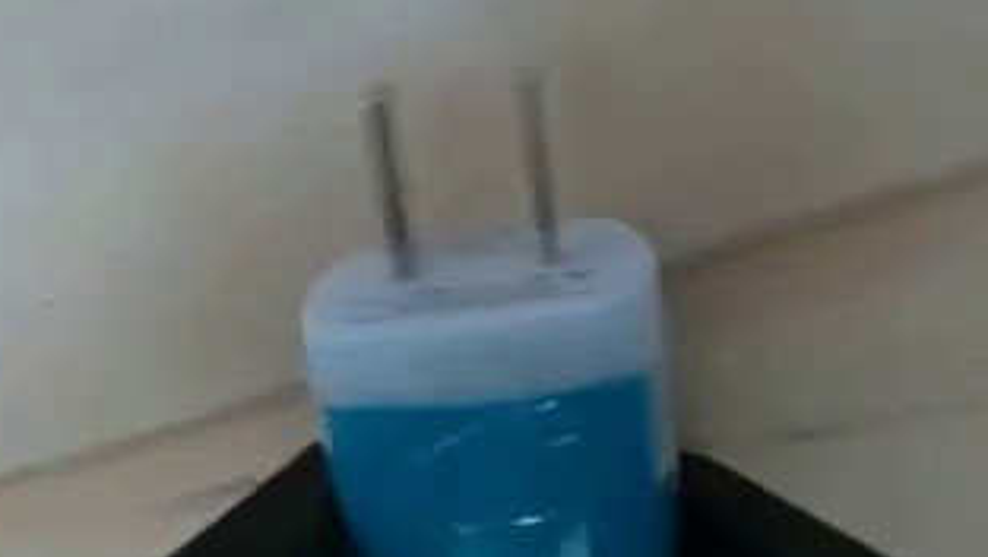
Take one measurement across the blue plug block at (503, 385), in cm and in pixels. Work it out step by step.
True size ~ 2.9 cm
Edge pixels: (322, 405), (665, 369)
Apparent size = sqrt((665 - 322)**2 + (405 - 369)**2) = 345 px
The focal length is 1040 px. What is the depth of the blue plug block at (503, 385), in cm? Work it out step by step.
Depth = focal length * true size / apparent size = 1040 * 2.9 / 345 = 8.7 cm
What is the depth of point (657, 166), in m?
0.099
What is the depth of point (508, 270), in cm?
9.0
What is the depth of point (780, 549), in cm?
8.0
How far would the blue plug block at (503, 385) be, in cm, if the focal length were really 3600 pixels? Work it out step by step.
Depth = focal length * true size / apparent size = 3600 * 2.9 / 345 = 30.3 cm
